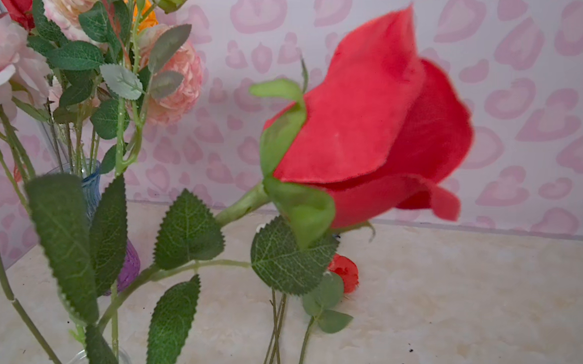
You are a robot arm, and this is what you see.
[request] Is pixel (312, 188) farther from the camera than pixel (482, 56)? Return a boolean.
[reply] False
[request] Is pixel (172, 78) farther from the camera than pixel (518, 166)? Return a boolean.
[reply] False
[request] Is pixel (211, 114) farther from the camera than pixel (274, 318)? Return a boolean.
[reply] True
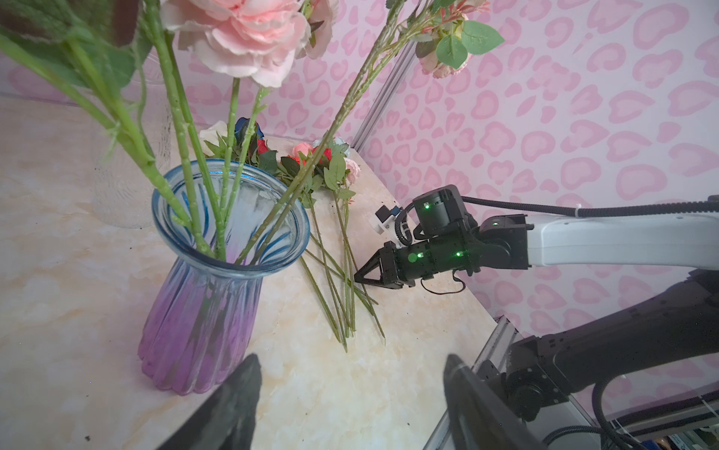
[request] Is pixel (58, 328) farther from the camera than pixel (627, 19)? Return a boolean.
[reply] False
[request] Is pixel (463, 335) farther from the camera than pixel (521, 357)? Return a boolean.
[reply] True
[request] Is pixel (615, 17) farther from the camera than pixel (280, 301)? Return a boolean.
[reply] True
